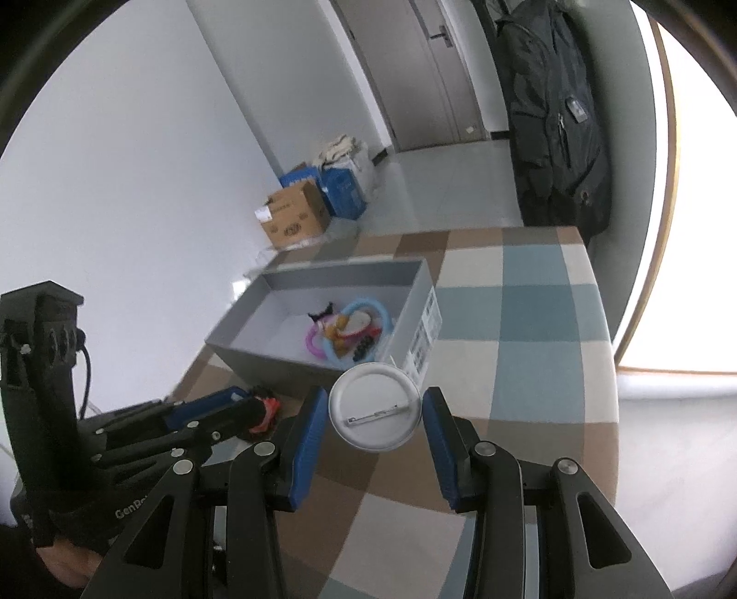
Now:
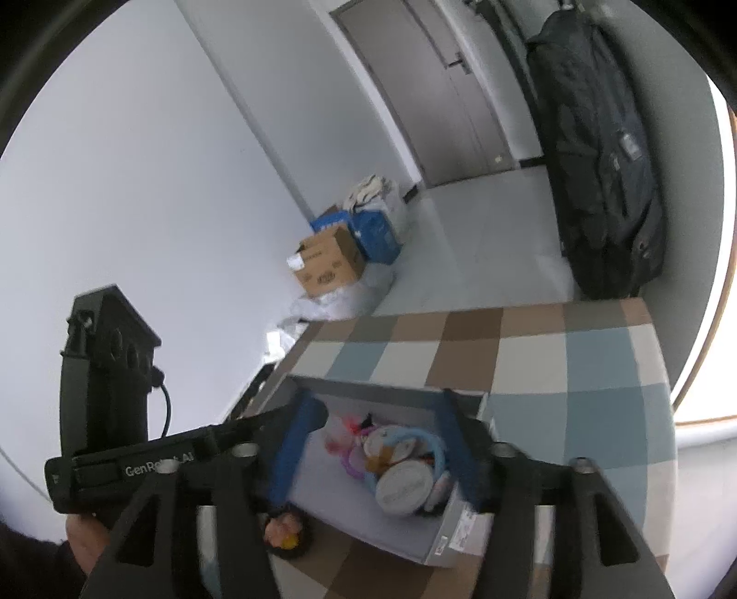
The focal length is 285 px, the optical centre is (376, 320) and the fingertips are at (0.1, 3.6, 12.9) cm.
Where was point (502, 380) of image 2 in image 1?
[445, 279]
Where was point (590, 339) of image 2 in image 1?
[525, 251]
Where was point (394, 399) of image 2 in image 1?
[349, 280]
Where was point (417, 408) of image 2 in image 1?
[368, 286]
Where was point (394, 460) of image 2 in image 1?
[349, 332]
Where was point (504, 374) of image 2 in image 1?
[447, 275]
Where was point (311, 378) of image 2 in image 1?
[278, 273]
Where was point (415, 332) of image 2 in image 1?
[373, 250]
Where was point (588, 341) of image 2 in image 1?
[524, 252]
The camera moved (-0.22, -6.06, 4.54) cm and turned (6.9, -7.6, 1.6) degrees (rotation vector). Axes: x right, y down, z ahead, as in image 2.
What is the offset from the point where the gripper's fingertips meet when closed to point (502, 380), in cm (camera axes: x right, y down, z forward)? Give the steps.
Match in image 1: (445, 279)
Lens distortion: too large to triangulate
Depth by eye ~ 21.6 cm
Right of the camera ~ 10.4 cm
Down from the camera ~ 5.0 cm
From the fingertips = (right, down, depth) - fingertips = (10.4, 5.0, 21.6) - (0.1, 3.6, 12.9) = (10.3, 1.4, 8.7) cm
Is that point where the fingertips would close? no
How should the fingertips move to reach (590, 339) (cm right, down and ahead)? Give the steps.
Match in image 1: (525, 251)
Lens distortion: too large to triangulate
Depth by eye ~ 19.3 cm
Right of the camera ~ 18.3 cm
Down from the camera ~ 1.7 cm
From the fingertips = (right, down, depth) - fingertips = (18.3, 1.7, 19.3) - (0.1, 3.6, 12.9) = (18.2, -1.9, 6.4) cm
Is that point where the fingertips would close? no
